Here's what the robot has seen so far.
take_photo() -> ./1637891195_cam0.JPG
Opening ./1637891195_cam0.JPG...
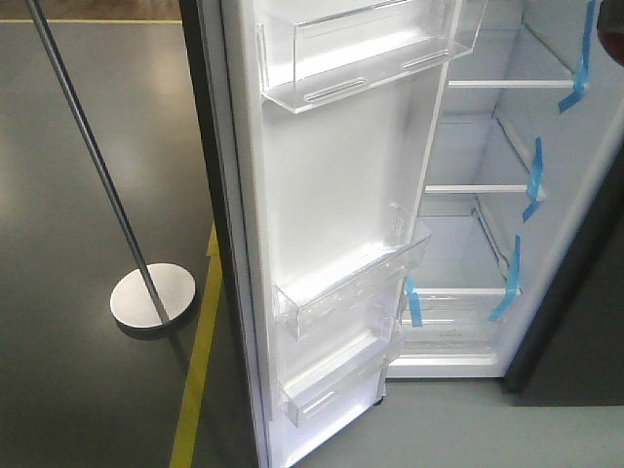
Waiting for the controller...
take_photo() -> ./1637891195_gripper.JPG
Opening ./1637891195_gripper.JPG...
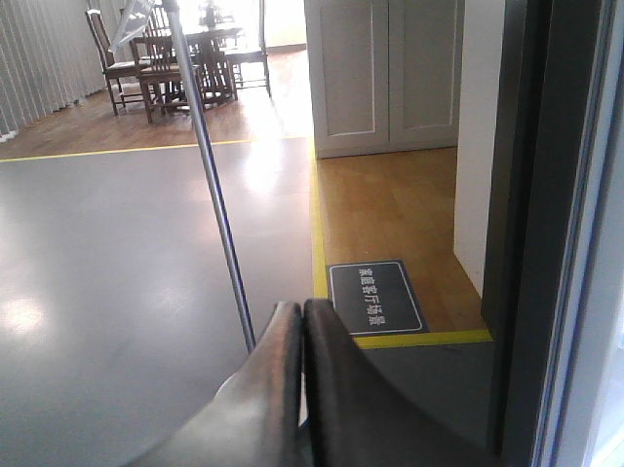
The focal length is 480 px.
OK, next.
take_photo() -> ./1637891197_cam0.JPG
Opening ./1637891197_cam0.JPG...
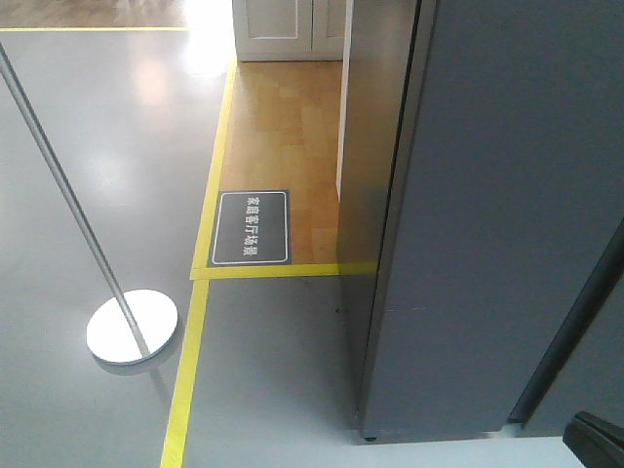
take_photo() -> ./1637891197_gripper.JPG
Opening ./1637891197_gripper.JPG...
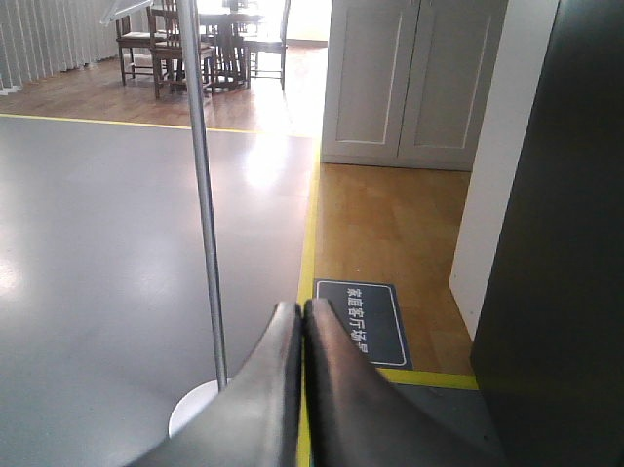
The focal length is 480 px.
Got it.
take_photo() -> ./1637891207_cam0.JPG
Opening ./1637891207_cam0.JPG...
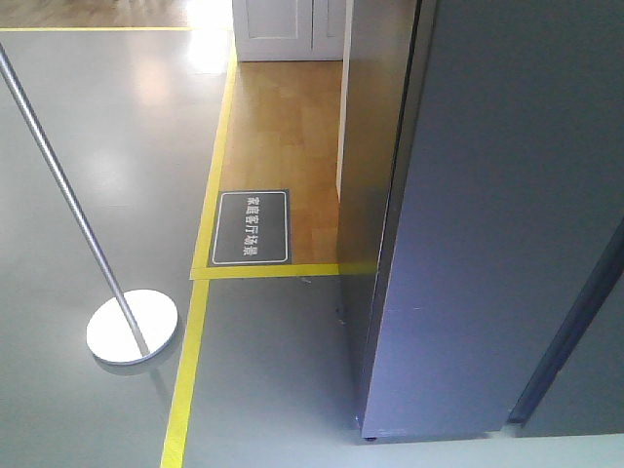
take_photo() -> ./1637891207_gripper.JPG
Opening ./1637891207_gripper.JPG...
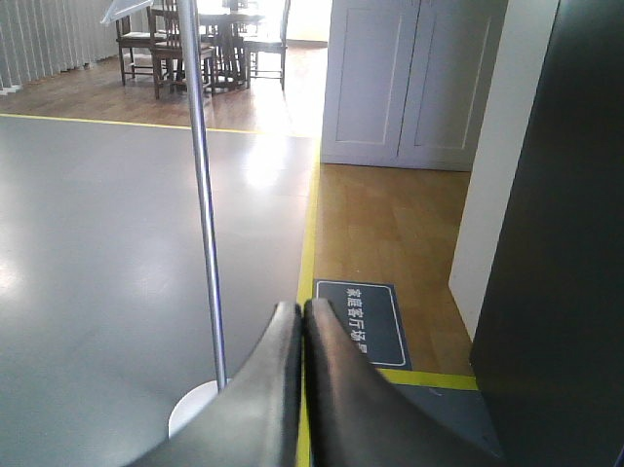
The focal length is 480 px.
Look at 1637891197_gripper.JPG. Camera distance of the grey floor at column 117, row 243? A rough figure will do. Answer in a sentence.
The z-distance from the camera to the grey floor at column 117, row 243 is 7 ft.
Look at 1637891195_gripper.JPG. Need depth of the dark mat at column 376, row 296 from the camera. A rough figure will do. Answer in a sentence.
The distance between the lens and the dark mat at column 376, row 296 is 6 ft.
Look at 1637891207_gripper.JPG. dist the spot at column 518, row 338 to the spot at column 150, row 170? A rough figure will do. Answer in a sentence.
The distance from the spot at column 518, row 338 to the spot at column 150, row 170 is 7 ft.
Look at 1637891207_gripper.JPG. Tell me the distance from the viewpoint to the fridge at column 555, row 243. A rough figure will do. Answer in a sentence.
From where the picture was taken, the fridge at column 555, row 243 is about 3 ft away.
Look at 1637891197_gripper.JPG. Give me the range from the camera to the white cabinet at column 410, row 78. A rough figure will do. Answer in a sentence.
The distance between the lens and the white cabinet at column 410, row 78 is 9 ft.
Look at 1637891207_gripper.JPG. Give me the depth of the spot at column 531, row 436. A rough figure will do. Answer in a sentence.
The spot at column 531, row 436 lies at roughly 3 ft from the camera.
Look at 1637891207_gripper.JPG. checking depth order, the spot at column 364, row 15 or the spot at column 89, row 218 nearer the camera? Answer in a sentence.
Between the spot at column 89, row 218 and the spot at column 364, row 15, the nearer to the camera turns out to be the spot at column 89, row 218.
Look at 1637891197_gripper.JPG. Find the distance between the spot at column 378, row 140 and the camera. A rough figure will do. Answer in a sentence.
From where the picture was taken, the spot at column 378, row 140 is about 10 ft away.
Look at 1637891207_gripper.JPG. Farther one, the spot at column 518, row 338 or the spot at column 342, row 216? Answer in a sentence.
Between the spot at column 518, row 338 and the spot at column 342, row 216, the one lying at greater depth is the spot at column 342, row 216.
